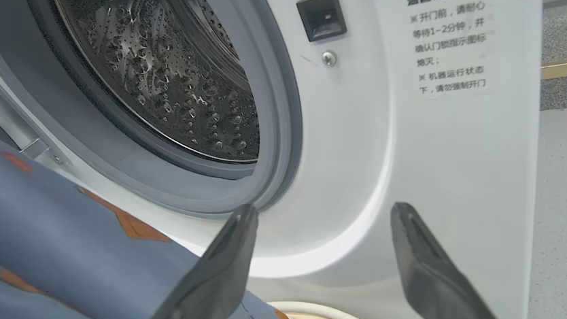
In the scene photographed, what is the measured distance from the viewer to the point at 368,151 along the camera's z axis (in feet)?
0.775

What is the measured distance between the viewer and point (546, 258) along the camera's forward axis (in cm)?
50.4

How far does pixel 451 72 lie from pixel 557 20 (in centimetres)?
103.8

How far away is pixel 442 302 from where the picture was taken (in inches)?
2.71

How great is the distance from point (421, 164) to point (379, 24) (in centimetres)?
8.4

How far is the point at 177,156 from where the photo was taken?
1.613 feet

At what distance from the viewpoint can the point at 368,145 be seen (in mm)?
233

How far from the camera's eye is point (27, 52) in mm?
404

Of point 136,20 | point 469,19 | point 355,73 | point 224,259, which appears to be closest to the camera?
point 224,259

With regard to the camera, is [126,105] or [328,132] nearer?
[328,132]

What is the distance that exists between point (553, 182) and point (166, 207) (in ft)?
2.352

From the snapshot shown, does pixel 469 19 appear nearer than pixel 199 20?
Yes

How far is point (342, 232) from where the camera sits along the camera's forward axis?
308mm

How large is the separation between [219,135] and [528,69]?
0.611 m

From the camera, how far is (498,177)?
182 millimetres

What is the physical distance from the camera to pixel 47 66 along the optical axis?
42.4 centimetres

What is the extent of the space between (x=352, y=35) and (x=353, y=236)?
0.555ft

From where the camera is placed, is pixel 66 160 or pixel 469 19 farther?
pixel 66 160

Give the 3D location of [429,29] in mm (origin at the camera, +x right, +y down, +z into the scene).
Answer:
(67, -60, 153)

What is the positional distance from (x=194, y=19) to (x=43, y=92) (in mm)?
410

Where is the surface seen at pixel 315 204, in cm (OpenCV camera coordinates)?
(2.9, 4.1, 30.6)

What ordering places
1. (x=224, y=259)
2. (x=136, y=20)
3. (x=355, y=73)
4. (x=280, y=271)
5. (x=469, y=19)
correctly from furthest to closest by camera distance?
(x=136, y=20) → (x=280, y=271) → (x=355, y=73) → (x=469, y=19) → (x=224, y=259)

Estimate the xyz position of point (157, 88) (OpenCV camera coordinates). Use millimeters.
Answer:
(-232, -131, 668)
